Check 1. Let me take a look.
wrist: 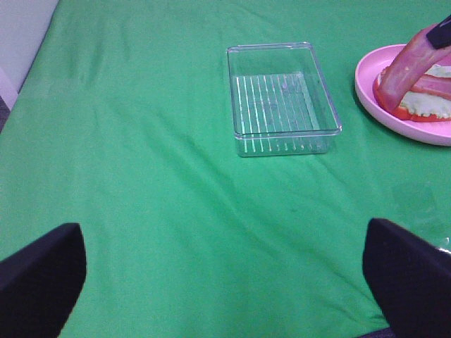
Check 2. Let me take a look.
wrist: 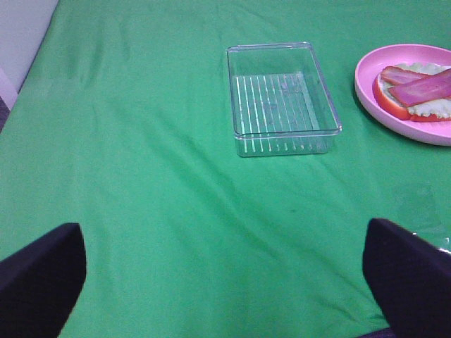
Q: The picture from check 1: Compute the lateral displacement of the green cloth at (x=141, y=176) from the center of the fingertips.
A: 101 millimetres left
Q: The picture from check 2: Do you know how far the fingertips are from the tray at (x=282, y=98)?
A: 437 millimetres
